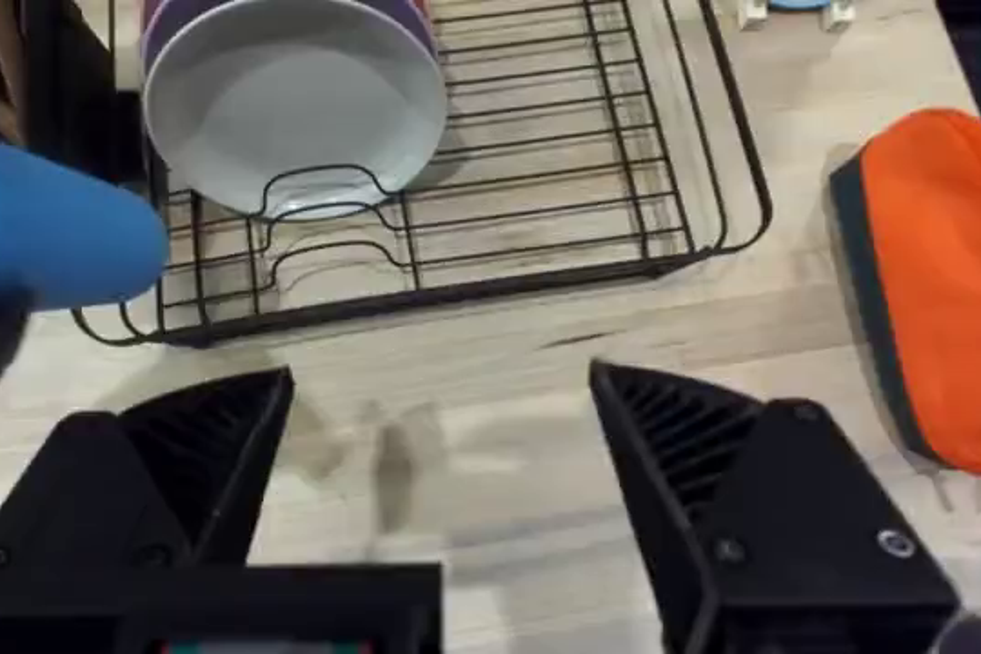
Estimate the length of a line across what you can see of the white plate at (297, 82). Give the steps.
Actual size ≈ 17.5 cm
Edge pixels: (144, 109), (445, 109)
Apparent size = 445 - 144 = 301 px
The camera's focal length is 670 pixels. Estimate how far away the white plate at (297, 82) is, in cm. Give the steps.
Distance from the camera = focal length * actual size / apparent size = 670 * 17.5 / 301 = 39.0 cm
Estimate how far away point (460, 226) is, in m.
0.476
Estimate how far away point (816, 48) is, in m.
0.518
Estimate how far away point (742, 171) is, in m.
0.491
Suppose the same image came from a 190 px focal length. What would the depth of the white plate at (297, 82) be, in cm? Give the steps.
Distance from the camera = focal length * actual size / apparent size = 190 * 17.5 / 301 = 11.0 cm
